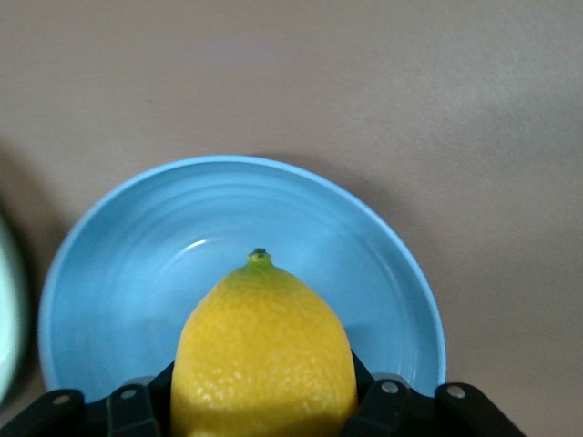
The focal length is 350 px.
The camera sees the lemon near (265, 356) at a depth of 9.7 cm.
The distance separating pixel (516, 59) and the lemon near (265, 356) is roughly 16.7 cm.
In the real scene, the blue plate near (119, 274) and pixel (415, 68) are separated by 17.9 cm, point to point.
As far as I can tell, the blue plate near (119, 274) is 18.3 cm from the camera.
The depth of pixel (118, 370) is 19.0 cm.
A string stretched from pixel (364, 174) to pixel (285, 201) would measure 4.1 cm.
Looking at pixel (346, 347) and pixel (502, 200), the camera sits closer to pixel (346, 347).
The camera depth at pixel (364, 174) is 17.3 cm.
